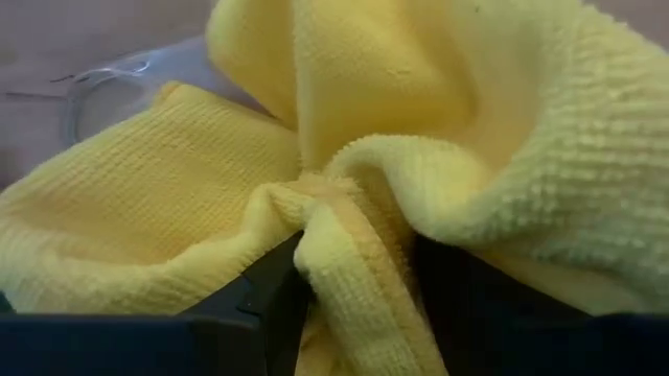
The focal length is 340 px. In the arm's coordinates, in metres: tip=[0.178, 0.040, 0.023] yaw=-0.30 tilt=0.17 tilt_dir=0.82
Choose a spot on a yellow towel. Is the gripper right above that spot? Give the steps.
Yellow towel: pixel (345, 179)
Going straight down, the gripper lands at: (368, 250)
Error right in the picture ≈ -0.009 m
Error up in the picture ≈ 0.025 m
Picture right, in the arm's axes = (cos(yaw), sin(yaw)) = (cos(-0.30), sin(-0.30)) = (0.955, -0.296)
Picture up, in the arm's axes = (-sin(yaw), cos(yaw)) = (0.296, 0.955)
Move = error right × picture right + error up × picture up = -0.009 × (0.955, -0.296) + 0.025 × (0.296, 0.955) = (-0.001, 0.027) m
Goal = tip + move = (0.178, 0.040) + (-0.001, 0.027) = (0.177, 0.067) m
Distance to move = √((-0.001)² + 0.027²) = 0.027 m
Lined up (within 0.02 m)? 0.027 ≥ 0.02, so no
